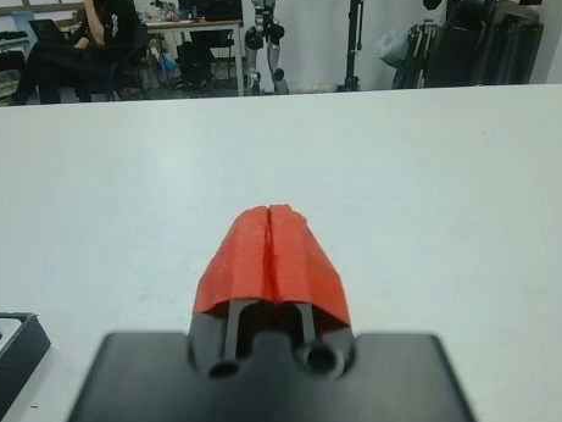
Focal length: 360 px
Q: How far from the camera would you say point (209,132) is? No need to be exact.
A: 19 in.
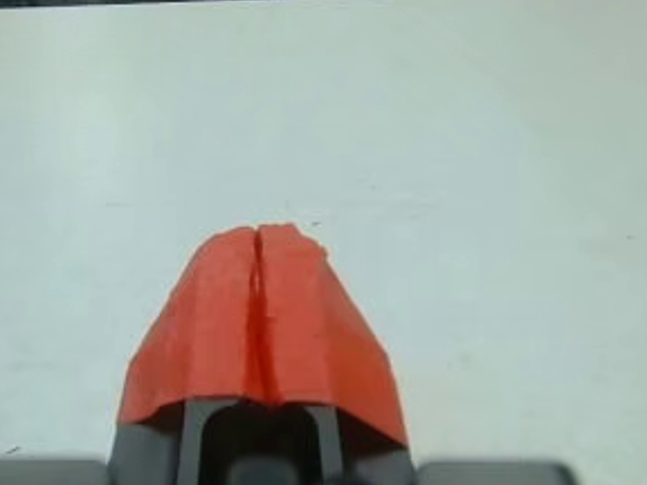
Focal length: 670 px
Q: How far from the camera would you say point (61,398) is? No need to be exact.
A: 7 in.
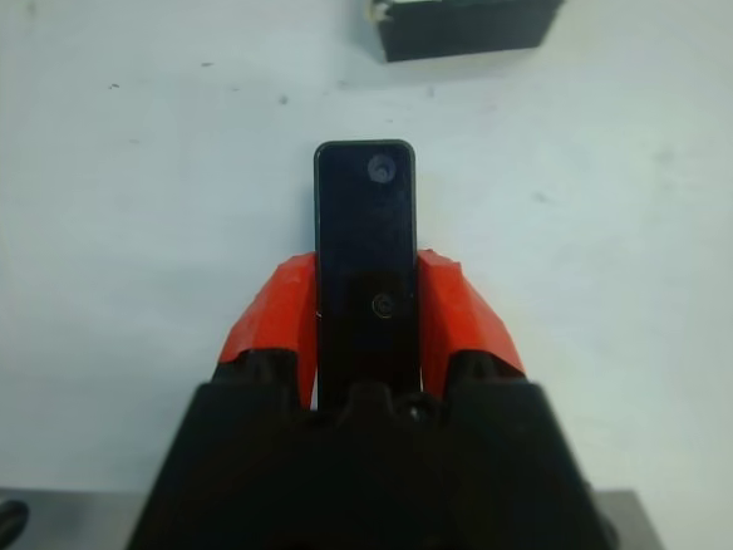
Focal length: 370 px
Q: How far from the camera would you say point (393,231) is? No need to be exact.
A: 4 in.
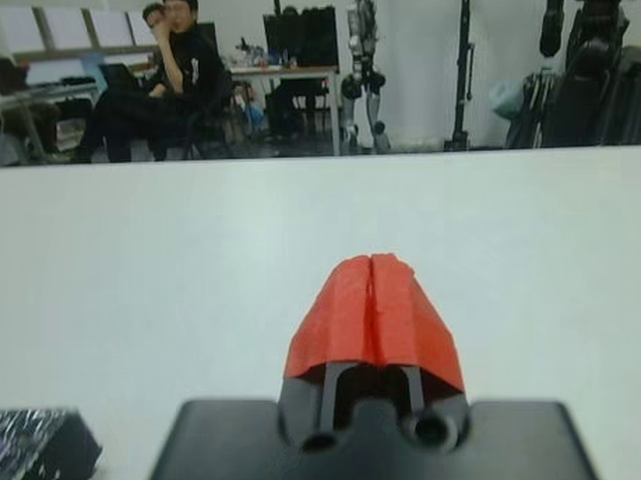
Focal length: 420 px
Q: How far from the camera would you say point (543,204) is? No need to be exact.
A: 16 in.
